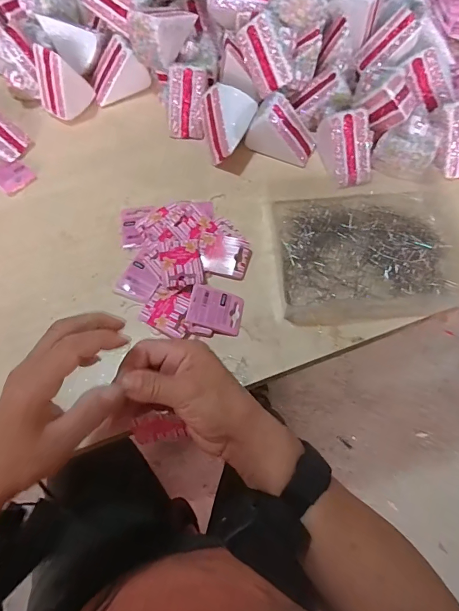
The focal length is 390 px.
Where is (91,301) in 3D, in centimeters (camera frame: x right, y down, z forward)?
(-15.9, -0.4, 44.8)

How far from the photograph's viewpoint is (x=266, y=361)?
42.2 centimetres

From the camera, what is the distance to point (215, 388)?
0.286 m

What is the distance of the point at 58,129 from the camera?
1.831 feet

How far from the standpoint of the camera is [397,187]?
0.537 metres

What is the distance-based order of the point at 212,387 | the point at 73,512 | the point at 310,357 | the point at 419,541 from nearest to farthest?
1. the point at 212,387
2. the point at 310,357
3. the point at 73,512
4. the point at 419,541

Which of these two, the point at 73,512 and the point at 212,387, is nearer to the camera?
the point at 212,387

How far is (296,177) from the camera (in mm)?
523

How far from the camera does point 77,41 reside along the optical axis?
53.5 centimetres

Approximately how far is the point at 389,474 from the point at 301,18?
1.051m

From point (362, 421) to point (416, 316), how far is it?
0.759 meters

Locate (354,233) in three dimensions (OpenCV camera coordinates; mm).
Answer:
(153, -89, 487)

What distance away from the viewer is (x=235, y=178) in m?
0.529

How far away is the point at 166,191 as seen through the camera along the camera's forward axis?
1.738 ft

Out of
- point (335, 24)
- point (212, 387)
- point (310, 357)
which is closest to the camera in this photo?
point (212, 387)

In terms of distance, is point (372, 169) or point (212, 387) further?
point (372, 169)

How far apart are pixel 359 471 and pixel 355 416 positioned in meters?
0.145

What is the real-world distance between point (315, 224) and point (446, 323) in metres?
0.959

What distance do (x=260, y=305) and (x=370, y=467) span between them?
83.4 centimetres

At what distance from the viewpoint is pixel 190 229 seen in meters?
0.468

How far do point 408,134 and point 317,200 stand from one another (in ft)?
0.443

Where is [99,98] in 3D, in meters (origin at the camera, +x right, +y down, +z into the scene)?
(-0.192, -0.307, 0.575)

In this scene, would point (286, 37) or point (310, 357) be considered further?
point (286, 37)
